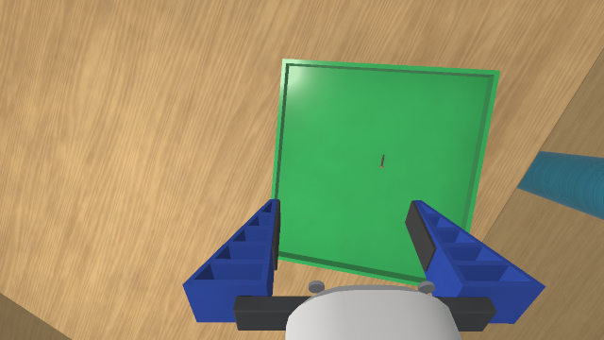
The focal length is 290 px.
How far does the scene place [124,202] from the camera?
48.2cm

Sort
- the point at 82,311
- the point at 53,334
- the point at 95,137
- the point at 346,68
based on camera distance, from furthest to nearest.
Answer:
1. the point at 53,334
2. the point at 82,311
3. the point at 95,137
4. the point at 346,68

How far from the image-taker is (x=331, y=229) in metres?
0.411

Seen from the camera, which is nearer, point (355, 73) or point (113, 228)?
point (355, 73)

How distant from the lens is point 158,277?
48.6cm

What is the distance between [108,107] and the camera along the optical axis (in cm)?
46.5

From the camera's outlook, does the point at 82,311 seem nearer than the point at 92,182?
No

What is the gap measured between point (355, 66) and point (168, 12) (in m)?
0.283

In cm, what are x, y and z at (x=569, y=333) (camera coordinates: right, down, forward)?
(108.3, 66.3, 119.3)

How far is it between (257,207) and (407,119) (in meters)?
0.240

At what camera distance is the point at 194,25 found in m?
0.419

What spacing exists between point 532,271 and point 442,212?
1.166 m

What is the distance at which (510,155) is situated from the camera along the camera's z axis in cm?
35.6

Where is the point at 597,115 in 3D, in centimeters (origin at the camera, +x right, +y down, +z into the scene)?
(108.6, -19.9, 108.2)

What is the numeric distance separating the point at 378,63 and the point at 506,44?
14.4cm

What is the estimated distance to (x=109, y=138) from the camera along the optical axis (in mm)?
472

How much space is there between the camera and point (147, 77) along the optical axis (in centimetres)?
44.5
